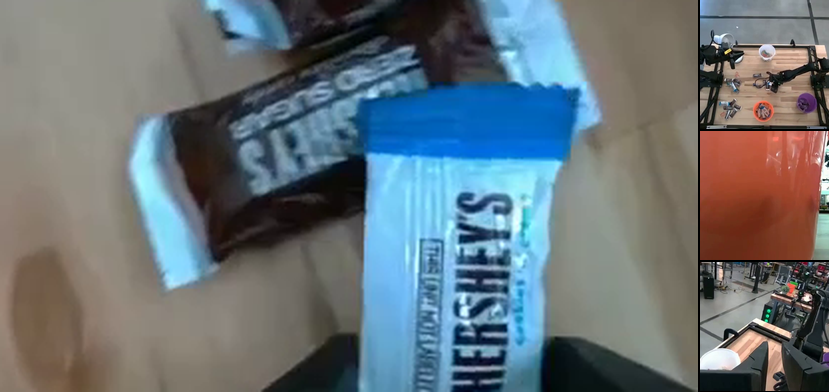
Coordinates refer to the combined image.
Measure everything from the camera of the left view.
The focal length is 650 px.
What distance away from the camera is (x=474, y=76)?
0.091m

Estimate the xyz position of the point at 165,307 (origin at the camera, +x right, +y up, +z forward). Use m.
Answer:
(-0.030, -0.018, 0.107)

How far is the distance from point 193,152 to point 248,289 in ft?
0.076

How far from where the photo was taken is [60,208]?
112 millimetres

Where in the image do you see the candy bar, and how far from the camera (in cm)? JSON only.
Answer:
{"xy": [446, 369], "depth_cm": 8.6}

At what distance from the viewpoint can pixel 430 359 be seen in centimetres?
8.6

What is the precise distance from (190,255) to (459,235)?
4.4 cm

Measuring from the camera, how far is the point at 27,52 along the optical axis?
11.5 centimetres

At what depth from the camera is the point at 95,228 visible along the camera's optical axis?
11.1 centimetres

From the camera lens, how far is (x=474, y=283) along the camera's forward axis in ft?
0.283

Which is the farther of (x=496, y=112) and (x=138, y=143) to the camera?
(x=138, y=143)

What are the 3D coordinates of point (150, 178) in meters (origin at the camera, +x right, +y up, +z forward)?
(-0.031, 0.003, 0.107)

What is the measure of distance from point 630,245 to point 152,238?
7.4cm

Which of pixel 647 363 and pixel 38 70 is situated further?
pixel 38 70

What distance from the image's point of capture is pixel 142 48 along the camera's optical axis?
0.110m

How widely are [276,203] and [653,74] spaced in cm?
5.8

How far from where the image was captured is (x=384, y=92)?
0.095 m
